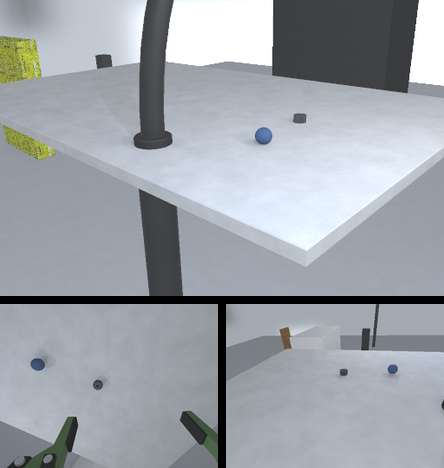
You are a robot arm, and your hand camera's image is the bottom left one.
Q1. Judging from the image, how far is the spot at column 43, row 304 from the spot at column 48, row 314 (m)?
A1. Estimated: 0.027 meters.

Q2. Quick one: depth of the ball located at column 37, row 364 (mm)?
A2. Roughly 363 millimeters.

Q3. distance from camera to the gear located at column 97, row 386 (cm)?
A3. Depth: 41.2 centimeters.

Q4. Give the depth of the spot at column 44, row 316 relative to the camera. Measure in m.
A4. About 0.350 meters.

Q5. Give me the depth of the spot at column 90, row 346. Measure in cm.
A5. Looks like 37.9 centimeters.

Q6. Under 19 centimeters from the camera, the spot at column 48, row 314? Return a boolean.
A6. false

